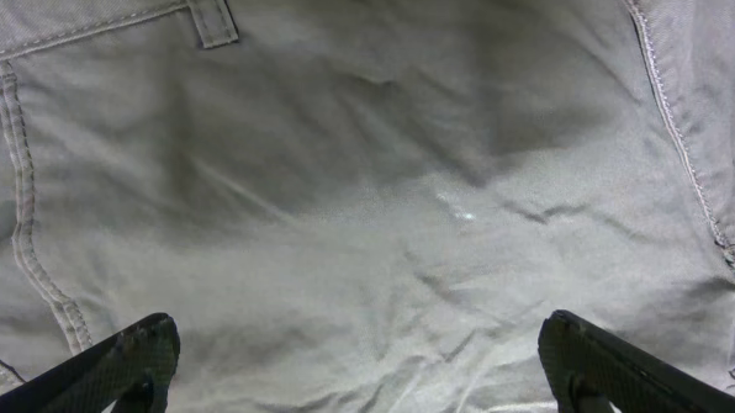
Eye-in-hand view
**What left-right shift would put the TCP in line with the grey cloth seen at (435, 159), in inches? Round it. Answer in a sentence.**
The left/right gap between the gripper fingers and the grey cloth seen at (435, 159) measures 1 in to the right.

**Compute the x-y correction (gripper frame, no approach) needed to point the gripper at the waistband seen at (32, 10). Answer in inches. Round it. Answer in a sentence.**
To center the waistband seen at (32, 10) on the tool axis, the gripper moves 4 in to the left and 3 in up.

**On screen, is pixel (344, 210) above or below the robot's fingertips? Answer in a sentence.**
Pixel (344, 210) appears above the robot's fingertips in the image.

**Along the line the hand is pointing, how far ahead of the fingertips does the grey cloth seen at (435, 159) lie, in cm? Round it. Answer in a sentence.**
The axial distance from the jaws to the grey cloth seen at (435, 159) is 7 cm.

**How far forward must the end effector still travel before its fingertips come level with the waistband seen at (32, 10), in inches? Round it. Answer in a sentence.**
Depth-wise, along the approach, the waistband seen at (32, 10) lies in front of the fingers by 2 in.

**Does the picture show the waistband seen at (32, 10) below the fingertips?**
No.

